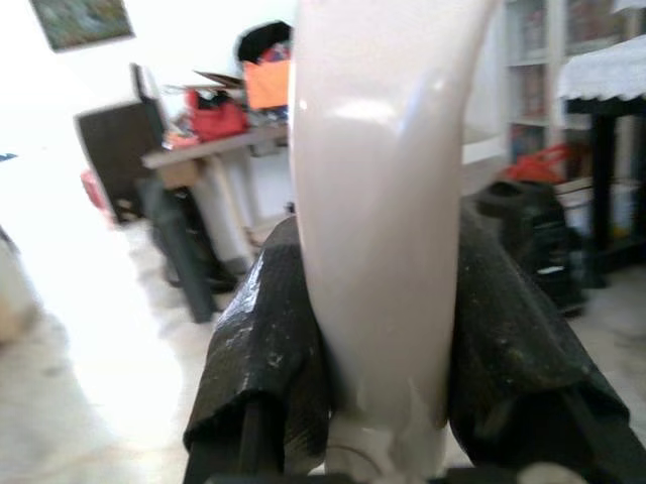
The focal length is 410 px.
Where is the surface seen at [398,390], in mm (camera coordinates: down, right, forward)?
(23, 11, 61)

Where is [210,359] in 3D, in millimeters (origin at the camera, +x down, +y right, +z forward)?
(18, -17, 60)

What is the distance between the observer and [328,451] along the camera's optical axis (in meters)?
0.066

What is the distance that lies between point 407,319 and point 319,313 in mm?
12

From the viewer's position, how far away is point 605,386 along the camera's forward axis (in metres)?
0.064

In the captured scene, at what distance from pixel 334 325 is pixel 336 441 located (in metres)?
0.022

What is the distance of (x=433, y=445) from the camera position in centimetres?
6.6

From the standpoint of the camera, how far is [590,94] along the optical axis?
969 millimetres

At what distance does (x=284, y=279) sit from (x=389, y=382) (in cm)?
2.2

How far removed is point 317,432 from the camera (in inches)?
2.40

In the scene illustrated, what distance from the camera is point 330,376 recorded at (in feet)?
0.204

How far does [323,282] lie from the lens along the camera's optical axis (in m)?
0.057

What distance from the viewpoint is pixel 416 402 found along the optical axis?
0.204 ft

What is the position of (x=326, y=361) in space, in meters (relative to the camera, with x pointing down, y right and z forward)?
(0.019, 0.000, 0.061)

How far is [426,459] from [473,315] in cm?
2.6

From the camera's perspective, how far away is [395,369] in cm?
5.9

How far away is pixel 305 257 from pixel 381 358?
0.059 ft
